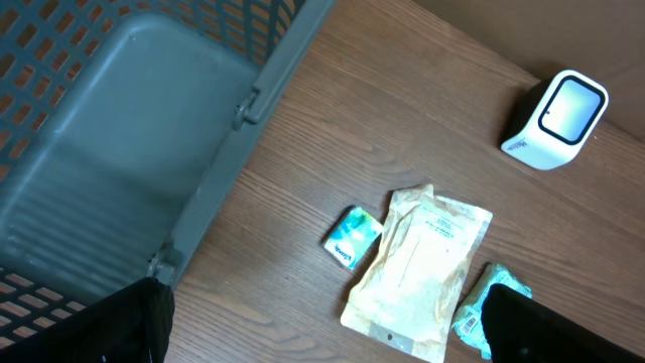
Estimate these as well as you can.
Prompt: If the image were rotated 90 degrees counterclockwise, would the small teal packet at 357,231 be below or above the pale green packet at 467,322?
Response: below

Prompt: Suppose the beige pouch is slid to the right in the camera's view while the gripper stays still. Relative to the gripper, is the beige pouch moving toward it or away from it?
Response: away from it

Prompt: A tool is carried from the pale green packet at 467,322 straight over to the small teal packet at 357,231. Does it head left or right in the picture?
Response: left

